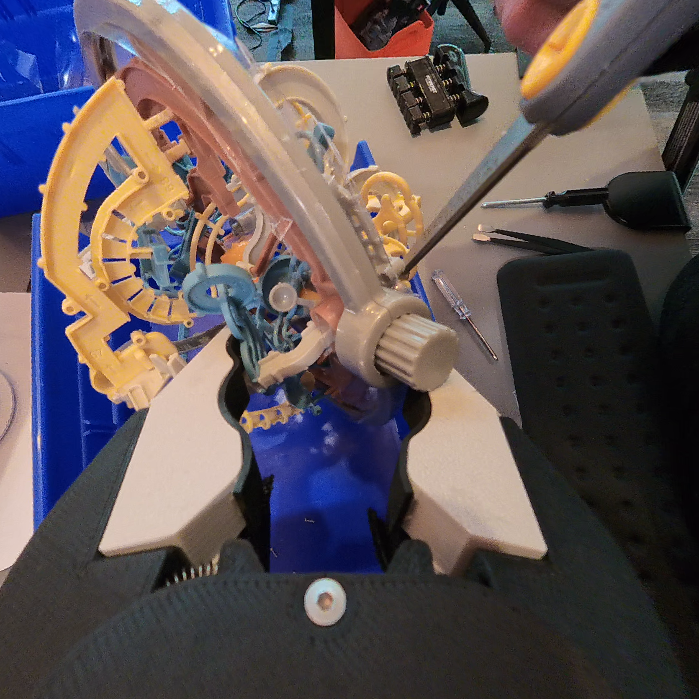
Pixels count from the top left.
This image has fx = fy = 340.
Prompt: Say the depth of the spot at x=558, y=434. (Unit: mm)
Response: Close to 249 millimeters.

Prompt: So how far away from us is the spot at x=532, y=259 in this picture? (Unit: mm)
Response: Roughly 297 millimeters from the viewpoint.

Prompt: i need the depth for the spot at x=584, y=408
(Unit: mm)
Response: I'd estimate 253 millimeters.

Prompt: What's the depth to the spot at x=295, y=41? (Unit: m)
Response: Its depth is about 1.862 meters.

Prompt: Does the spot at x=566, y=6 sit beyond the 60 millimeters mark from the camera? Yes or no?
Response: yes

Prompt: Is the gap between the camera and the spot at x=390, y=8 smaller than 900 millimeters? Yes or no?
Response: no

